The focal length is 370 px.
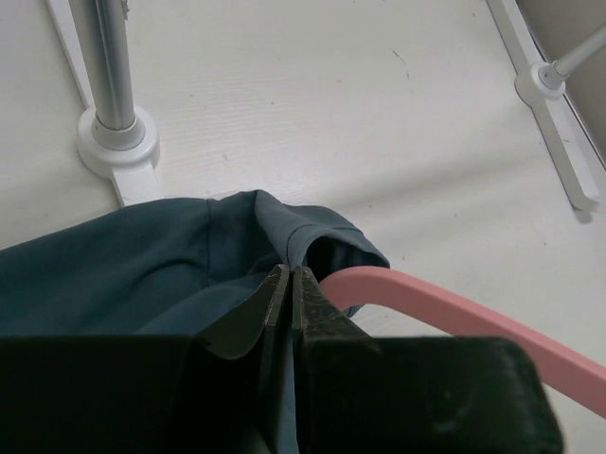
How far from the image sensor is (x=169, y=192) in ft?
0.995

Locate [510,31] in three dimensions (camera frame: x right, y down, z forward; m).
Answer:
(0.287, -0.281, 0.513)

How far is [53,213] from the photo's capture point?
270 mm

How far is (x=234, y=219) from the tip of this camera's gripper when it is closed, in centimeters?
14.8

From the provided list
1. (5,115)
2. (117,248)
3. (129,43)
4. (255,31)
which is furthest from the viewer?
(255,31)

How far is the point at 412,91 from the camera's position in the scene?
1.414 ft

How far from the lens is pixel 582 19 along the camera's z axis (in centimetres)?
54.1

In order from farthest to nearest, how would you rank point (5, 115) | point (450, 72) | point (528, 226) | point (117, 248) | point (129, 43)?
point (450, 72) → point (528, 226) → point (129, 43) → point (5, 115) → point (117, 248)

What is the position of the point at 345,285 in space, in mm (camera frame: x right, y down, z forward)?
(16, 22, 151)

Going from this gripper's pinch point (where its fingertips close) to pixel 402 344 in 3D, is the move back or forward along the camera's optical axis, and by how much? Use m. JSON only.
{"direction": "back", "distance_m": 0.116}

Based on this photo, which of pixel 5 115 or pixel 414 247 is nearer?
pixel 5 115

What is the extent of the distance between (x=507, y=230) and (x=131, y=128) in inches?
15.36

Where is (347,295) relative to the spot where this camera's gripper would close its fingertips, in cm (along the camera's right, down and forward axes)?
(2.3, 1.0, 0.3)

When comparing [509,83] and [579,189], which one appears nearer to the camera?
[579,189]

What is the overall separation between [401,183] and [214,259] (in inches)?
8.26

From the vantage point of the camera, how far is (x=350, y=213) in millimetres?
353

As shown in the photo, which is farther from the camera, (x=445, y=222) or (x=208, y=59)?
(x=445, y=222)

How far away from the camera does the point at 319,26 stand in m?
0.415

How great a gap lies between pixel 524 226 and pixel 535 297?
0.268ft

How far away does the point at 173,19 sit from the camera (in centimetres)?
35.5

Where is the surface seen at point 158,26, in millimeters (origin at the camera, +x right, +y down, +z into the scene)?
(-139, -196, 347)

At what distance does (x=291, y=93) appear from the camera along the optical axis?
373 millimetres

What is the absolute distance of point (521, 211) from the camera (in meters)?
0.430

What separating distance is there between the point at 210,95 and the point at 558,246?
423 millimetres

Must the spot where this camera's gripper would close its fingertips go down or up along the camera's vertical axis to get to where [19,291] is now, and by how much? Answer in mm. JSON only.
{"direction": "down", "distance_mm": 22}

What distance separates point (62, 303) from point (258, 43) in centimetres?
30.0

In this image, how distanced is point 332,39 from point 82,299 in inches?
14.20
